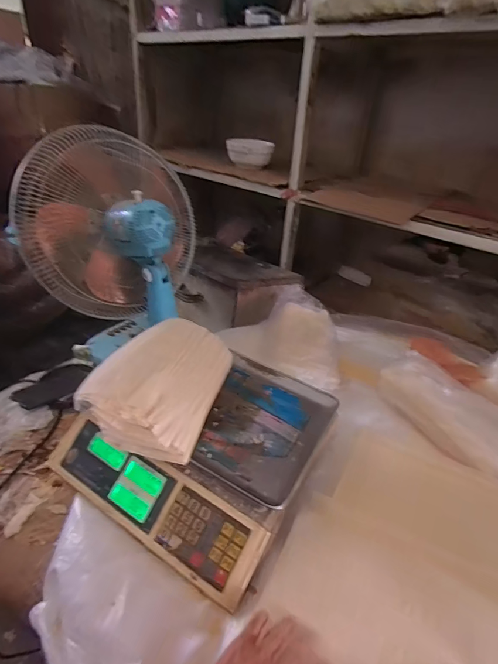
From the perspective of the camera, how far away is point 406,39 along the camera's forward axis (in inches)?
40.30

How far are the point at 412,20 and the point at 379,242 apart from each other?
2.191 feet

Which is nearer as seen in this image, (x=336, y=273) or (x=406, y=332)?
(x=406, y=332)

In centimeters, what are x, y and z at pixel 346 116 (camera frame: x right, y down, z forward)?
(31.5, -69.4, 118.9)

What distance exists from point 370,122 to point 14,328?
159.3cm

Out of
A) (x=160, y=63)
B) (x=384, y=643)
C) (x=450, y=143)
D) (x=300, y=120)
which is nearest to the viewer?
(x=384, y=643)

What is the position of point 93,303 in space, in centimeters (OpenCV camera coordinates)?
(-35.4, -6.5, 83.8)

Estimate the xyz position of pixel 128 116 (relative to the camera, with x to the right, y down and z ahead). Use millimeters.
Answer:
(-579, -1038, 1773)

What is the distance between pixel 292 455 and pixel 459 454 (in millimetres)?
261

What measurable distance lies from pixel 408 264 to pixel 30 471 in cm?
156.4

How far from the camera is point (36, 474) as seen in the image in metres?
0.659

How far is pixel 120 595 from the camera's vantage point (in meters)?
0.414

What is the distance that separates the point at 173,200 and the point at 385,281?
78.3 centimetres

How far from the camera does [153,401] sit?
47.2 centimetres

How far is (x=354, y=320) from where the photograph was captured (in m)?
1.020

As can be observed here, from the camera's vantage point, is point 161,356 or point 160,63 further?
point 160,63

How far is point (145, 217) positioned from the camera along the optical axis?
71.5 cm

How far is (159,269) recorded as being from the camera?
81.0 centimetres

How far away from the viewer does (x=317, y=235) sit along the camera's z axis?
56.93 inches

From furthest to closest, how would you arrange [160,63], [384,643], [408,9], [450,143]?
[160,63] → [450,143] → [408,9] → [384,643]

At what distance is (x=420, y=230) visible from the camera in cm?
82.6

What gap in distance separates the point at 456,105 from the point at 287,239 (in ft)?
2.068

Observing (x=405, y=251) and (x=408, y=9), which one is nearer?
(x=408, y=9)
